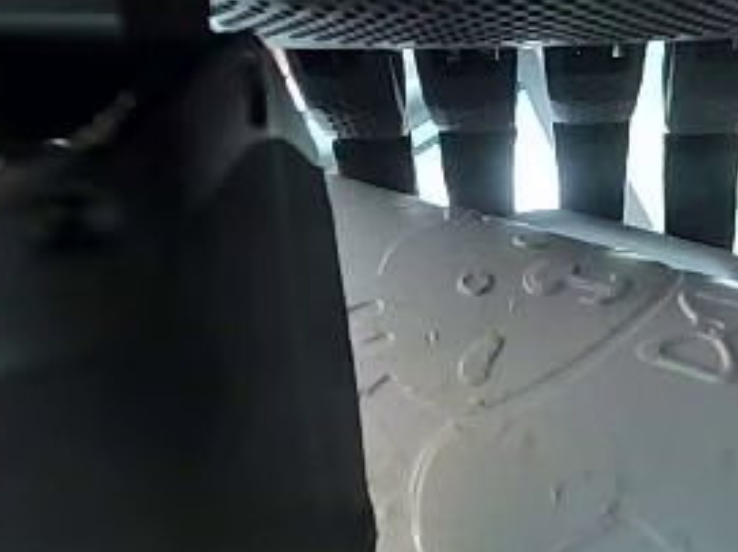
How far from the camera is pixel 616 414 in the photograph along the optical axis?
0.088 m

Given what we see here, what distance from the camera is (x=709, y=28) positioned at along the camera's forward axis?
0.077 meters

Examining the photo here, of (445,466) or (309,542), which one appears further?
(445,466)

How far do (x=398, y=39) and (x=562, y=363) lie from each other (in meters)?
0.040

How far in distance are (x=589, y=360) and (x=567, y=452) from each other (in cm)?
1.1

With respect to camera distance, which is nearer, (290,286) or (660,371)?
(290,286)

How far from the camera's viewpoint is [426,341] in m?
0.101

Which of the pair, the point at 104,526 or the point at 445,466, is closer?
the point at 104,526

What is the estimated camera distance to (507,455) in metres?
0.089

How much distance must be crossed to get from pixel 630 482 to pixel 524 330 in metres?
0.022

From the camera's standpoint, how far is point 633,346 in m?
0.092

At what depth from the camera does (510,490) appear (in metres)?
0.087

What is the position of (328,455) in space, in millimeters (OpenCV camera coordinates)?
(-3, 14, 65)

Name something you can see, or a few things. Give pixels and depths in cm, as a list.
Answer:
- cup (671,534): 8.0 cm

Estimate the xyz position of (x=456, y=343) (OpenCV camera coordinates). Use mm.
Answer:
(10, 8, 99)

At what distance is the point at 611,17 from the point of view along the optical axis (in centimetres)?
7.4

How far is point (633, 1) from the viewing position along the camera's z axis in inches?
2.73

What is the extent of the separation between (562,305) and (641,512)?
0.027 metres
